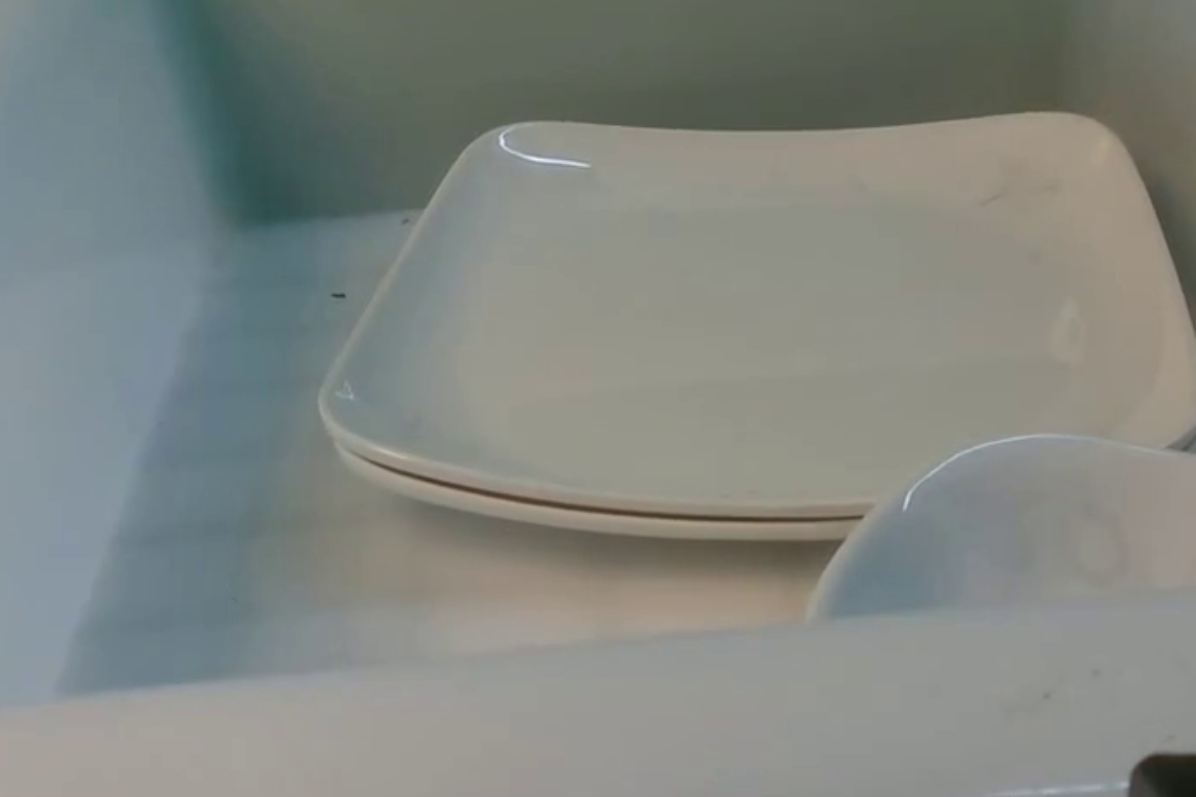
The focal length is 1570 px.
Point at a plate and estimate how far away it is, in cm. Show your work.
Location: (706, 321)
Edge pixels: (356, 328), (1186, 311)
Size in pixels = sqrt((1186 - 356)^2 + (328 - 311)^2) = 830 px
Physical size: about 24.6 cm
Distance = focal length * physical size / size in pixels = 1570 * 24.6 / 830 = 46.5 cm
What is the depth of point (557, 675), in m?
0.170
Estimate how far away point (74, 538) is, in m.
0.412
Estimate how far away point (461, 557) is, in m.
0.406
